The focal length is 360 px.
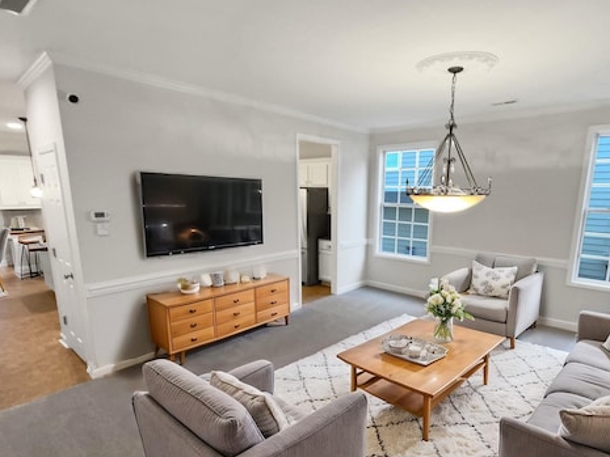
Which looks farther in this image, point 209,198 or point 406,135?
point 406,135

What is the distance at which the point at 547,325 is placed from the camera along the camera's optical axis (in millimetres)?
4045

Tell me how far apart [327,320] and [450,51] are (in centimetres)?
316

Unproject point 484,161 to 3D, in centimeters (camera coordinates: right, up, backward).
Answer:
(240, 87, -460)

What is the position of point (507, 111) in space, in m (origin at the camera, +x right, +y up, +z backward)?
(2.51, 1.43, -4.31)

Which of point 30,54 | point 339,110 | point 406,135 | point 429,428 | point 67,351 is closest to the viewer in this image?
point 429,428

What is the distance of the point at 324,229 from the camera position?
6.17 metres

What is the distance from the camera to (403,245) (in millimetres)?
5711

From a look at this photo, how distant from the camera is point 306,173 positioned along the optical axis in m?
6.38

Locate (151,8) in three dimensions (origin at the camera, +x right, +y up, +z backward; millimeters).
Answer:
(-844, 1224, -2217)

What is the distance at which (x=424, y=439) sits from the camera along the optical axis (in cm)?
216

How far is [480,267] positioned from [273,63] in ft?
10.4

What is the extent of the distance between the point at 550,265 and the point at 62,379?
5.22 meters

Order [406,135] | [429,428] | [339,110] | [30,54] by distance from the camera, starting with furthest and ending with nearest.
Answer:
[406,135] > [339,110] > [30,54] > [429,428]

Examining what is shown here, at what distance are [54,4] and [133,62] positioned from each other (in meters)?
0.88

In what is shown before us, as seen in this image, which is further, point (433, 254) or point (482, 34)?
point (433, 254)

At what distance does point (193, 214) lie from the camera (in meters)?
3.75

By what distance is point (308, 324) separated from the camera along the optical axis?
4323mm

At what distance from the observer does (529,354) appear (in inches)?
129

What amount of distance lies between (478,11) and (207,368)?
3383 mm

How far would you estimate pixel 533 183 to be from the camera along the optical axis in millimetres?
4161

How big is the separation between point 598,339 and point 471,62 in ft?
8.20

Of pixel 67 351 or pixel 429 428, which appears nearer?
pixel 429 428
